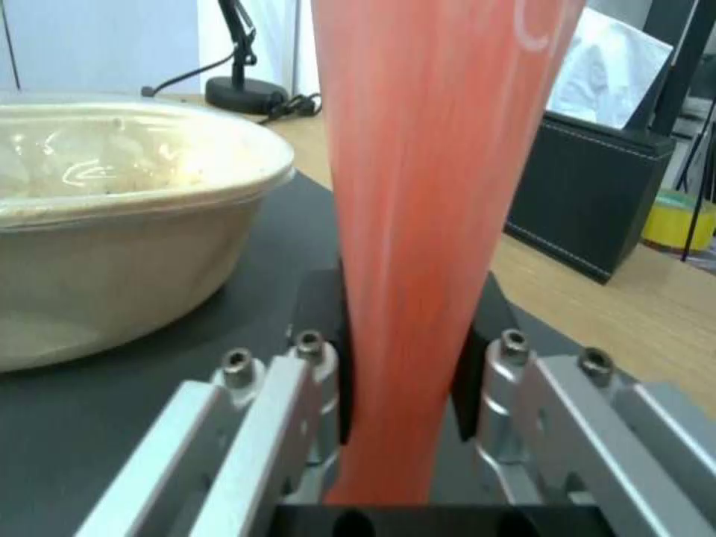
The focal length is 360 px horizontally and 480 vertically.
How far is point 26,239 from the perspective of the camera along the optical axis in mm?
140

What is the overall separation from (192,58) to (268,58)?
33.2 cm

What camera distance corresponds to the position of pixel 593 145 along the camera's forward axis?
355mm

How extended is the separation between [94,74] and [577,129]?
1.068 metres

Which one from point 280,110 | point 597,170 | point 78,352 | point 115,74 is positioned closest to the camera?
point 78,352

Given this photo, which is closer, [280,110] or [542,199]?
[542,199]

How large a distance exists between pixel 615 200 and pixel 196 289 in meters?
0.379

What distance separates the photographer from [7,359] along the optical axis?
0.520 ft

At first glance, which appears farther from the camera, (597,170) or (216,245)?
(597,170)

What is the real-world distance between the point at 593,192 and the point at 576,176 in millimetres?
20

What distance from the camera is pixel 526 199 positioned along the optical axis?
40.6 cm

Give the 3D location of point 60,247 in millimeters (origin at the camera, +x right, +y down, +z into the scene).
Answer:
(-125, -6, 148)

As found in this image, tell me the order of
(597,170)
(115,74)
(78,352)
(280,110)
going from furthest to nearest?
(115,74) > (280,110) > (597,170) > (78,352)

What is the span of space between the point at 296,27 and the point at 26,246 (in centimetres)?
77.4

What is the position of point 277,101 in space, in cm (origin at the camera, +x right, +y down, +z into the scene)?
(-15.0, -22.3, 65.1)

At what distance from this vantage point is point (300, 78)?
2.737ft

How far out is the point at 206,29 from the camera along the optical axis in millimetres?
1011

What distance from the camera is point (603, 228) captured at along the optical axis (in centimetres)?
36.0

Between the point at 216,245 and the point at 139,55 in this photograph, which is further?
the point at 139,55

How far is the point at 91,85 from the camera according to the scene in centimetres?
89.2

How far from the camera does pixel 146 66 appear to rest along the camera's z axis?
964 mm

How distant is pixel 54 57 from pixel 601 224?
1128 millimetres

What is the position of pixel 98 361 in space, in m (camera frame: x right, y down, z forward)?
(-0.135, 0.037, 0.183)
